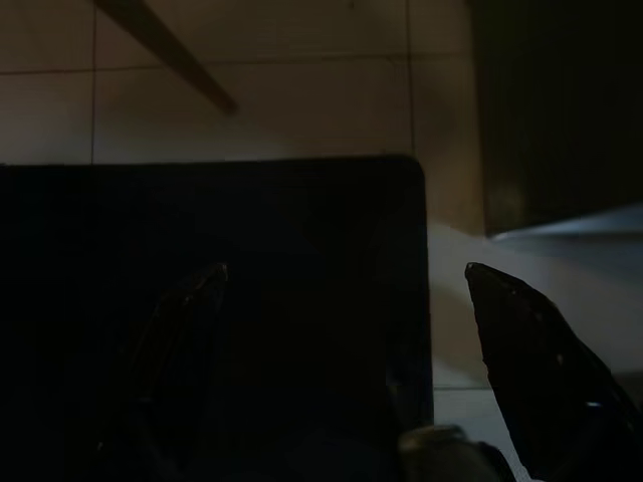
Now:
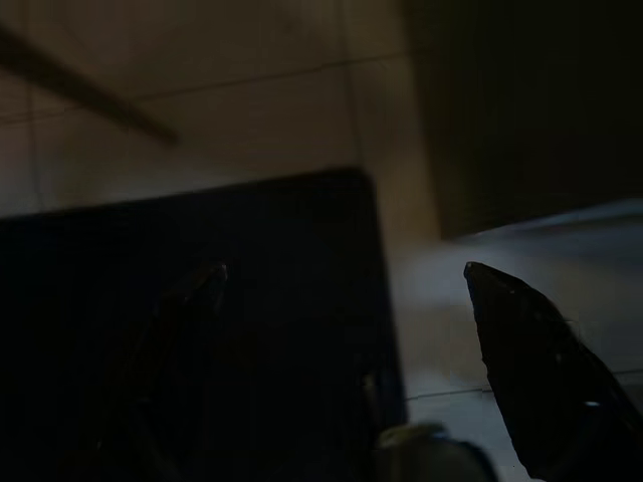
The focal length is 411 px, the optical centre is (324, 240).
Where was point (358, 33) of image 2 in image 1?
[424, 25]
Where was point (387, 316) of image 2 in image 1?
[422, 305]
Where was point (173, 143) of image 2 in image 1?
[231, 111]
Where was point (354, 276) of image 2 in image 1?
[394, 262]
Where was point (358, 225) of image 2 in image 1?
[403, 213]
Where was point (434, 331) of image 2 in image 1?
[466, 326]
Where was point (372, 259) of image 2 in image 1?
[413, 248]
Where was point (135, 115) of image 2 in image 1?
[202, 79]
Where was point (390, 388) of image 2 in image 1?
[417, 375]
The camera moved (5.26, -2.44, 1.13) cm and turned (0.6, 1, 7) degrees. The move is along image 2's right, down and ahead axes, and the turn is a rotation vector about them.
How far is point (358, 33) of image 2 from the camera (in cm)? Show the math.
Same point in image 1: (424, 25)
Lens distortion: small
Without the rotation = (424, 25) rotated by (-0.6, -1, -7) degrees = (390, 21)
Shift in x = 390 - 358 = 32 px
Pixels from centre = 390 - 324 = 66 px
Depth = (focal length * move right - pixels from centre * move ahead) / shift = (411 * 5.26 - 66 * 1.13) / 32 = (2161.86 - 74.58) / 32 = 2087.28 / 32 = 65.2 cm
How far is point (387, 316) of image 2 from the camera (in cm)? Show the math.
Same point in image 1: (422, 305)
Lens distortion: small
Without the rotation = (422, 305) rotated by (-0.6, -1, -7) degrees = (422, 297)
Shift in x = 422 - 387 = 35 px
Pixels from centre = 422 - 324 = 98 px
Depth = (focal length * move right - pixels from centre * move ahead) / shift = (411 * 5.26 - 98 * 1.13) / 35 = (2161.86 - 110.74) / 35 = 2051.12 / 35 = 58.6 cm
